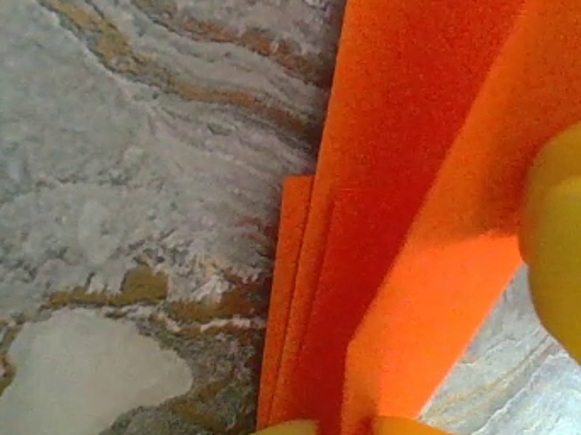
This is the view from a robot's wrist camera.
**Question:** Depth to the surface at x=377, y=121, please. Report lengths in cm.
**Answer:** 8.4 cm, roughly.

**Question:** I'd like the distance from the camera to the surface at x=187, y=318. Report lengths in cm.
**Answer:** 7.8 cm from the camera.

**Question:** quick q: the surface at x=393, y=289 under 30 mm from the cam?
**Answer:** no

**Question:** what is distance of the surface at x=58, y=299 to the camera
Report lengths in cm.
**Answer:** The surface at x=58, y=299 sits about 6.8 cm away.

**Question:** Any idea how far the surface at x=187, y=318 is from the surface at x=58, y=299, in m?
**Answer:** They're about 0.016 m apart.

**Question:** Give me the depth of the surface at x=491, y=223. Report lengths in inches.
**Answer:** Roughly 3.2 in from the viewpoint.

